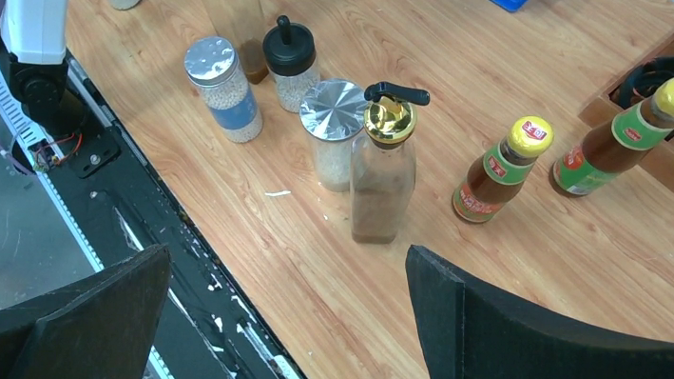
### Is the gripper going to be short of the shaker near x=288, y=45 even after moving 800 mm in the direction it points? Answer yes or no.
No.

